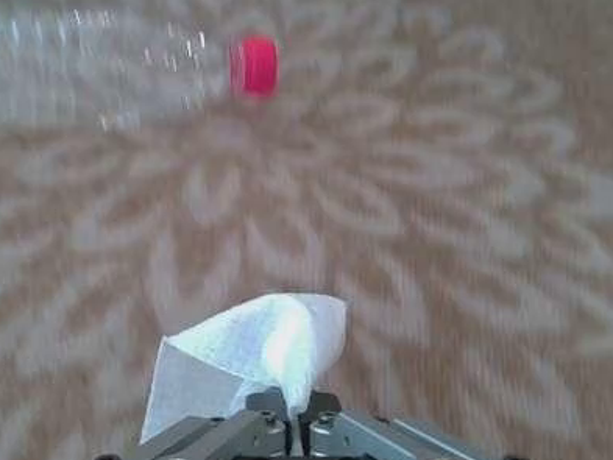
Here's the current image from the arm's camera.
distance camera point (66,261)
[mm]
The camera is 268 mm from point (66,261).

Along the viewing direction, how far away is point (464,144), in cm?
It's 36.3 cm away.

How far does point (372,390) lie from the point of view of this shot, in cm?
I'd estimate 25.1 cm.

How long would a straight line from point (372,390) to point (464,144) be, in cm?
It comes to 17.3 cm.

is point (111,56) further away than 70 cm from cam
no

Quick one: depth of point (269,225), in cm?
The camera is 30.0 cm from point (269,225).

